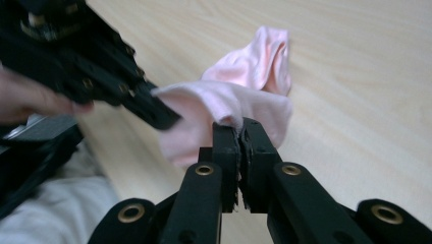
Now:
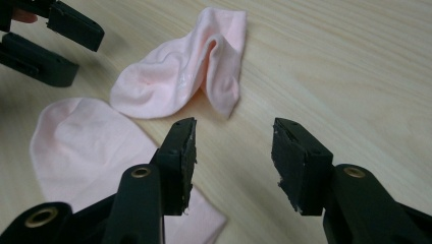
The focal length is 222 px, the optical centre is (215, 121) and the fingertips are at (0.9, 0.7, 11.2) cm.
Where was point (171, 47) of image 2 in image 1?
[239, 53]
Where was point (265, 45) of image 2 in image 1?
[304, 54]
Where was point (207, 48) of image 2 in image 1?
[277, 48]
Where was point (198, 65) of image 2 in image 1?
[271, 60]
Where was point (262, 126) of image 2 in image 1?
[312, 109]
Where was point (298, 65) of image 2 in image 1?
[332, 69]
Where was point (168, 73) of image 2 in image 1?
[240, 71]
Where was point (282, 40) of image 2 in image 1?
[317, 51]
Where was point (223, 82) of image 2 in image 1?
[283, 72]
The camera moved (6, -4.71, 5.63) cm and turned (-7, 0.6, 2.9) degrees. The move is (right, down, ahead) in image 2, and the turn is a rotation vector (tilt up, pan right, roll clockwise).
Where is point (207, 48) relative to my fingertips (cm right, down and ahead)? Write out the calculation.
Match in image 1: (277, 48)
Lens distortion: small
With the camera's turn undone = (277, 48) rotated by (7, -0.6, -2.9) degrees = (273, 14)
Disparity in x = 273 - 207 = 66 px
Pixels from centre = 273 - 215 = 58 px
Depth = (focal length × move right - pixels from centre × move ahead) / disparity = (222 × 6 - 58 × 5.63) / 66 = (1332 - 326.54) / 66 = 1005.46 / 66 = 15.2 cm
Right of the camera = (x - centre x) × depth / focal length = (207 - 215) × 15.2 / 222 = -0.5 cm
Down from the camera = (y - centre y) × depth / focal length = (48 - 121) × 15.2 / 222 = -5.0 cm
Offset = (right, down, depth) - fingertips = (-0.5, -5.0, 15.2) - (0.9, 0.7, 11.2) = (-1.4, -5.7, 4.0) cm
Between the fingers? no
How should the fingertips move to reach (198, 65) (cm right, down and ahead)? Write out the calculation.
Match in image 1: (271, 60)
Lens distortion: small
With the camera's turn undone = (271, 60) rotated by (7, -0.6, -2.9) degrees = (267, 27)
Disparity in x = 267 - 198 = 69 px
Pixels from centre = 267 - 215 = 52 px
Depth = (focal length × move right - pixels from centre × move ahead) / disparity = (222 × 6 - 52 × 5.63) / 69 = (1332 - 292.76) / 69 = 1039.24 / 69 = 15.1 cm
Right of the camera = (x - centre x) × depth / focal length = (198 - 215) × 15.1 / 222 = -1.2 cm
Down from the camera = (y - centre y) × depth / focal length = (65 - 121) × 15.1 / 222 = -3.8 cm
Offset = (right, down, depth) - fingertips = (-1.2, -3.8, 15.1) - (0.9, 0.7, 11.2) = (-2.1, -4.5, 3.9) cm
Between the fingers? no
